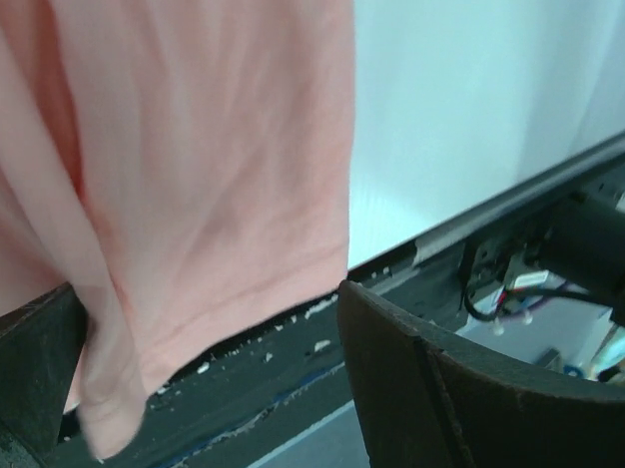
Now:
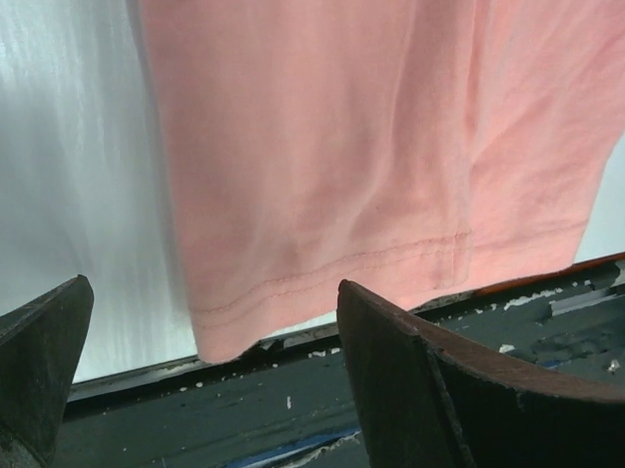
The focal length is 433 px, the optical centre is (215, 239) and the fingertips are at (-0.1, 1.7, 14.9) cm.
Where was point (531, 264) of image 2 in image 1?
[302, 292]
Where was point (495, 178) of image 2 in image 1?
[233, 233]
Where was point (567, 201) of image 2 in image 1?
[317, 233]
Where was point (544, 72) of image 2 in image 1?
[245, 130]
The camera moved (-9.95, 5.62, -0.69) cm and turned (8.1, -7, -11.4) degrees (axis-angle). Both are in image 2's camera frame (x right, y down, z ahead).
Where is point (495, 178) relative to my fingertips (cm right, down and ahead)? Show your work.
In image 1: (233, 233)
Lens distortion: small
With the camera's turn undone = (233, 233) rotated by (-8.1, 7, 11.4) degrees = (281, 304)
Shift in x = 281 - 495 = -214 px
Pixels from centre = 281 - 215 = 66 px
Depth = (focal length × move right - pixels from centre × move ahead) / shift = (433 × (-9.95) - 66 × (-0.69)) / (-214) = (-4308.35 - (-45.54)) / (-214) = -4262.81 / (-214) = 19.9 cm
Right of the camera ≈ 13.1 cm
Down from the camera ≈ -2.9 cm
Offset = (right, down, depth) - fingertips = (13.1, -2.9, 19.9) - (-0.1, 1.7, 14.9) = (13.2, -4.6, 5.0) cm
Between the fingers? no
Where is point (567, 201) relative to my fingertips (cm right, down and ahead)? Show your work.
In image 1: (317, 233)
Lens distortion: small
With the camera's turn undone = (317, 233) rotated by (-8.1, 7, 11.4) degrees = (369, 322)
Shift in x = 369 - 567 = -198 px
Pixels from centre = 369 - 215 = 154 px
Depth = (focal length × move right - pixels from centre × move ahead) / shift = (433 × (-9.95) - 154 × (-0.69)) / (-198) = (-4308.35 - (-106.26)) / (-198) = -4202.09 / (-198) = 21.2 cm
Right of the camera ≈ 17.5 cm
Down from the camera ≈ -1.9 cm
Offset = (right, down, depth) - fingertips = (17.5, -1.9, 21.2) - (-0.1, 1.7, 14.9) = (17.6, -3.6, 6.3) cm
Between the fingers? no
